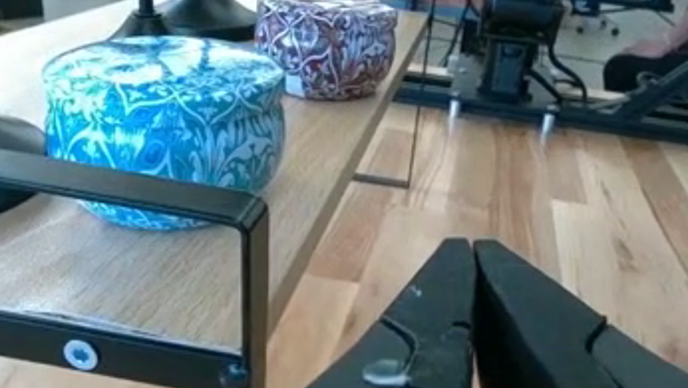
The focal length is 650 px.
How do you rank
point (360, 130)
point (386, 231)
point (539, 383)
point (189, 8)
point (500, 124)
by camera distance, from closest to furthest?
point (539, 383)
point (360, 130)
point (189, 8)
point (386, 231)
point (500, 124)

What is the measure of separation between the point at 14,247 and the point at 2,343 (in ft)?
0.101

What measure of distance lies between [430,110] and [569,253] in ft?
1.057

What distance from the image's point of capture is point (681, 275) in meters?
0.454

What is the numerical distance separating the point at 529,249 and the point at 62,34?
1.112ft

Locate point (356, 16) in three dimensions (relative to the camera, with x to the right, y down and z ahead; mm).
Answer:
(6, -75, 270)

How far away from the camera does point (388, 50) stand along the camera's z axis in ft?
0.932

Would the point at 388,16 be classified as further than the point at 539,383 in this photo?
Yes

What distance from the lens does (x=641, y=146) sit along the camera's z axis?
0.692 m

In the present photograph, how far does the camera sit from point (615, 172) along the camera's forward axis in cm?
62.1

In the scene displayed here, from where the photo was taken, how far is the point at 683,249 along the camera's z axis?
1.598 ft

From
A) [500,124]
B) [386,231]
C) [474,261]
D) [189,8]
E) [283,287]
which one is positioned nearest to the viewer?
[474,261]

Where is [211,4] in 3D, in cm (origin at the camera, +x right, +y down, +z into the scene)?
(-7.7, -11.2, 38.7)

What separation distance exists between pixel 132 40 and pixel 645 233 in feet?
1.451

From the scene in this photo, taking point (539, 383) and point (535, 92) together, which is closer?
point (539, 383)

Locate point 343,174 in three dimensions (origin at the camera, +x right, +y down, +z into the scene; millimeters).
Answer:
(0, -7, 232)

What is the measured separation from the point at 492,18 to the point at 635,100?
0.630 feet

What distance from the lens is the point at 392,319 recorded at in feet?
0.253

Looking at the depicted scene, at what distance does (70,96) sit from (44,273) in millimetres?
46

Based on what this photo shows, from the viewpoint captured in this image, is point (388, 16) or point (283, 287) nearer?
point (283, 287)

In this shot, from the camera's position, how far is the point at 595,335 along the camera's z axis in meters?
0.069

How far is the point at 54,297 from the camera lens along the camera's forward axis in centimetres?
16.1

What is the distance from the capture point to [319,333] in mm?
380
